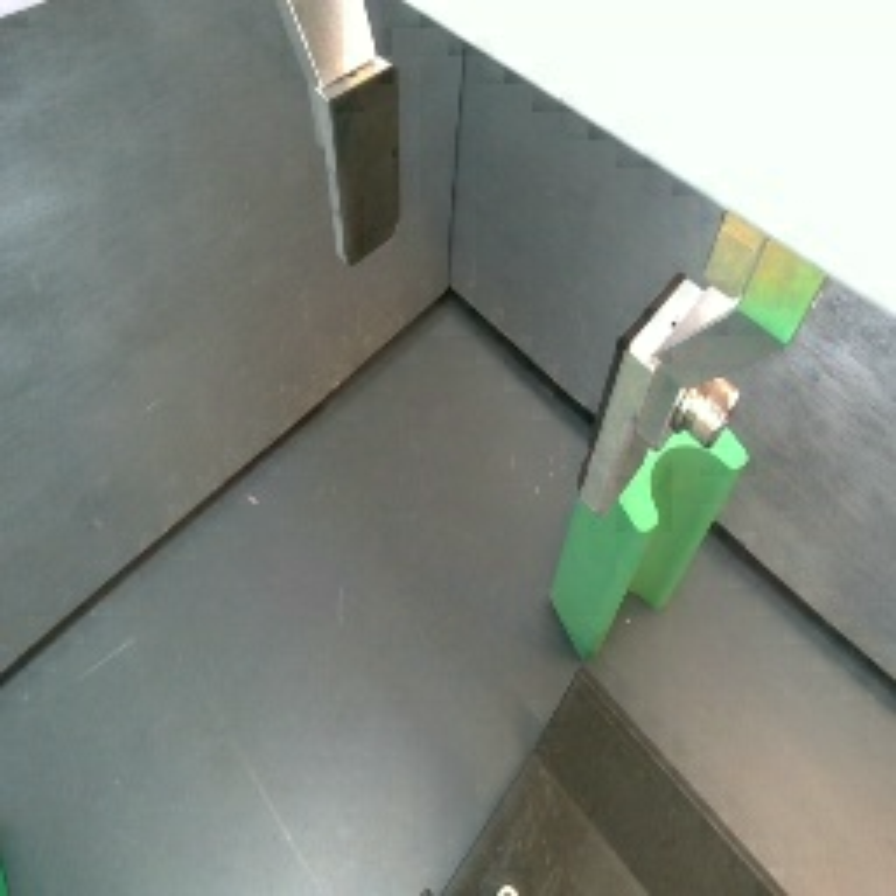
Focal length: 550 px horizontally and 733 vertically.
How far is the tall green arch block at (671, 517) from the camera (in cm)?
25.5
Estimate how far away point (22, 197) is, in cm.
27.3
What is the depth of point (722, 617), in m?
0.298
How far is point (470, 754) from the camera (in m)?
0.266
